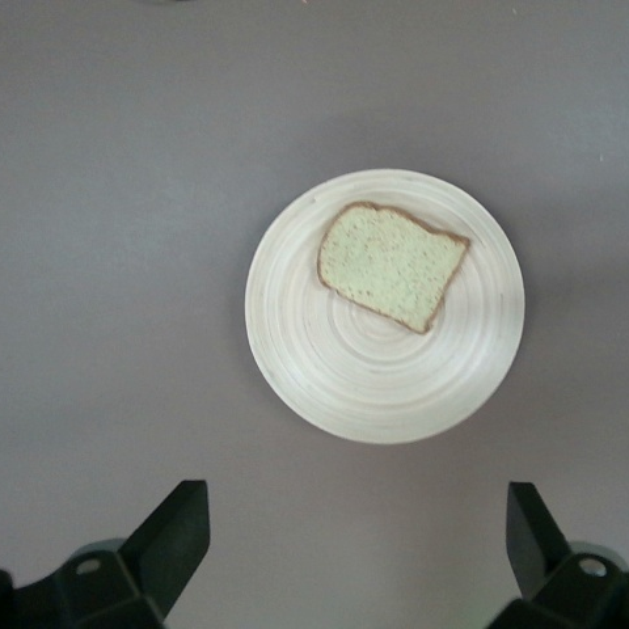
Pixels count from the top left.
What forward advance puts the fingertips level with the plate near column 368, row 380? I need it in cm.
41.9
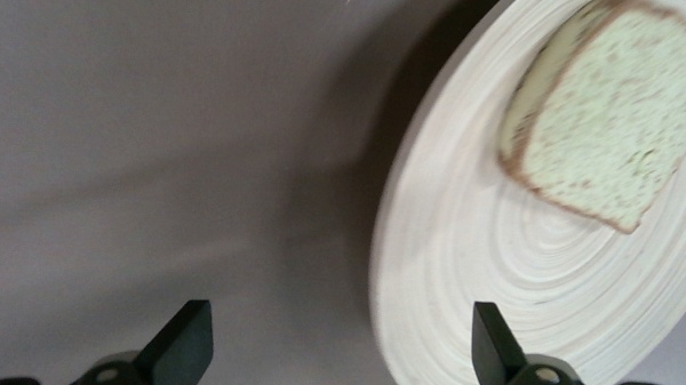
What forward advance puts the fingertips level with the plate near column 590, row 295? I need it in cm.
13.8
